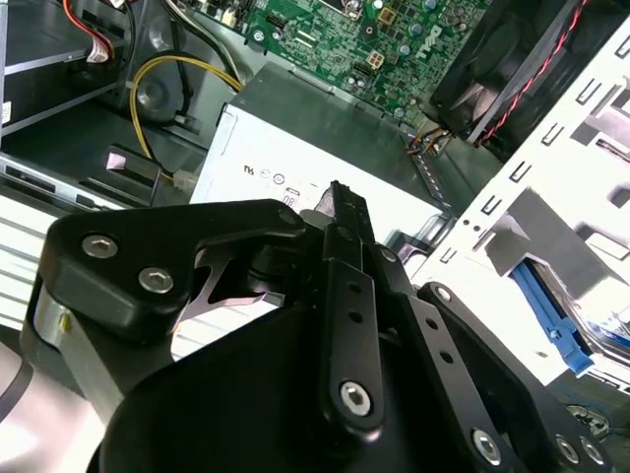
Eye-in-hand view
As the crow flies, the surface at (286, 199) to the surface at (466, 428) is seventeen centimetres.
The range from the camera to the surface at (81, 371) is seven centimetres.
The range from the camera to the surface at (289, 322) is nine centimetres.
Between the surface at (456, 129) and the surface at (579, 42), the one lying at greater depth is the surface at (456, 129).
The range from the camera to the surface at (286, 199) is twenty-two centimetres.
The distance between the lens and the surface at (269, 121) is twenty centimetres.
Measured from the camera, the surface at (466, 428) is seven centimetres away.
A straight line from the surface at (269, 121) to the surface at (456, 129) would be eleven centimetres long.
